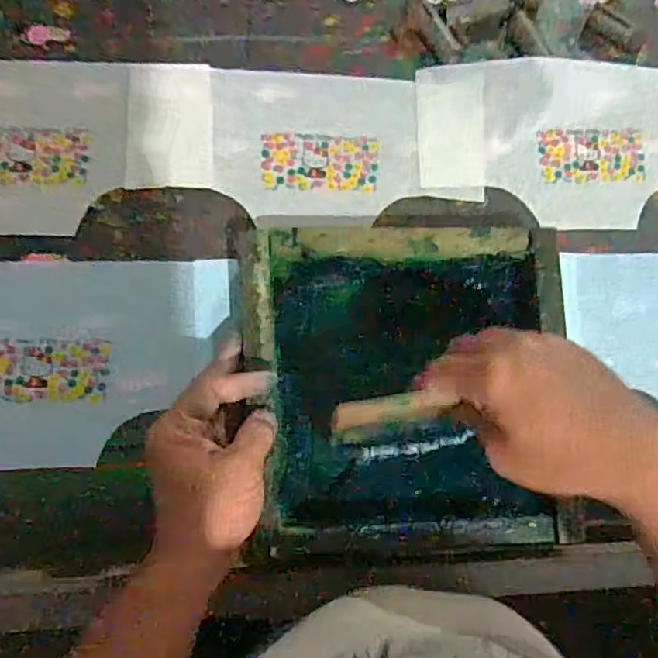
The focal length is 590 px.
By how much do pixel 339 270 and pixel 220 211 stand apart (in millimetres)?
127

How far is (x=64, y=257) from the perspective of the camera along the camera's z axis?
0.53 m

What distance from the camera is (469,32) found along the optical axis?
22.52 inches

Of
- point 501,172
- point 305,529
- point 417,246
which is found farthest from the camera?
point 501,172

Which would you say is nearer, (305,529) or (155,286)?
(305,529)

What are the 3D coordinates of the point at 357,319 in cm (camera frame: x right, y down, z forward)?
(2.4, -0.6, 47.6)

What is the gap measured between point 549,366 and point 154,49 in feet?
1.51

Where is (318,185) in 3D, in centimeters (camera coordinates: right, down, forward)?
(-0.6, -12.1, 54.5)

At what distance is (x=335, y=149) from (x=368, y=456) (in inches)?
10.70

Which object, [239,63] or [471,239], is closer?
[471,239]

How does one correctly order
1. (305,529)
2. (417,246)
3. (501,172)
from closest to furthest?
(305,529), (417,246), (501,172)

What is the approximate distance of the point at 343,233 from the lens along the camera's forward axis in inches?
19.05

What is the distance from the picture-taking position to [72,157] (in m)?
0.55

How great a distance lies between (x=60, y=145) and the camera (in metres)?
0.56

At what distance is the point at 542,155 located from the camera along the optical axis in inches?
21.66

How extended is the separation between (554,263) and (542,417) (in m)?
0.20

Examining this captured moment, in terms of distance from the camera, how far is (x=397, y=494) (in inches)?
17.84

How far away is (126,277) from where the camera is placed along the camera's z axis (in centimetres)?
52.3

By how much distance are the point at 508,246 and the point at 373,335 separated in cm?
12.9

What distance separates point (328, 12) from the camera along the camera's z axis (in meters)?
0.59

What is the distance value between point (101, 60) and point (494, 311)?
0.41 metres

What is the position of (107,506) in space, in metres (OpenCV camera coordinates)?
(-0.164, 0.134, 0.450)

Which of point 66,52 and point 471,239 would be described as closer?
point 471,239
